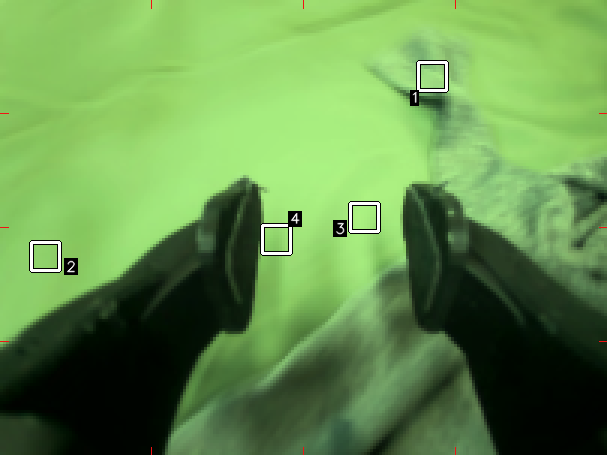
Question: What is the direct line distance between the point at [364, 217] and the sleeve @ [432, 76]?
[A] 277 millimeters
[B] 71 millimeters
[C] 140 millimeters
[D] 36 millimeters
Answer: C

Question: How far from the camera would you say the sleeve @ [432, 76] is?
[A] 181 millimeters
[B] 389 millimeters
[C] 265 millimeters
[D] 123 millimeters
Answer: C

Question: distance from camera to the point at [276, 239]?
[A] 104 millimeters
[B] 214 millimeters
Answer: B

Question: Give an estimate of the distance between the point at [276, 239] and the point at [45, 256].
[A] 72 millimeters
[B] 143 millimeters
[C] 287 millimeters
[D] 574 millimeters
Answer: B

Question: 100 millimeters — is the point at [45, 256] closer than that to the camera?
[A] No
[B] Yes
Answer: A

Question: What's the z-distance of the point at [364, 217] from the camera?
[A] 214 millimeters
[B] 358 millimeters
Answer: A

